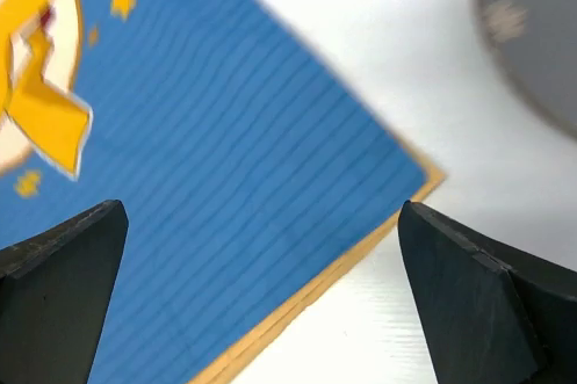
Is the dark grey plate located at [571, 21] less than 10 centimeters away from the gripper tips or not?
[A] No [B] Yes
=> A
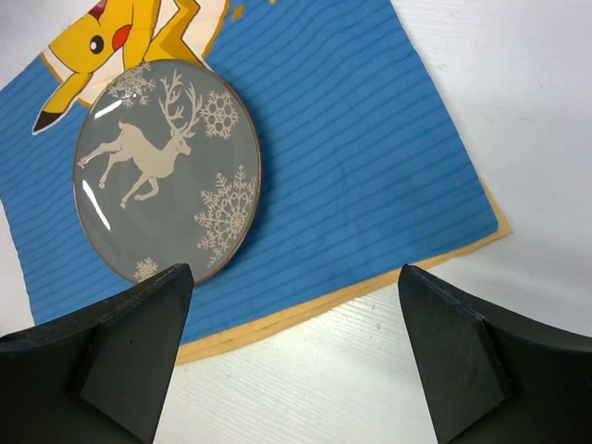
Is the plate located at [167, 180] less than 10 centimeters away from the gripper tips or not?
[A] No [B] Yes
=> A
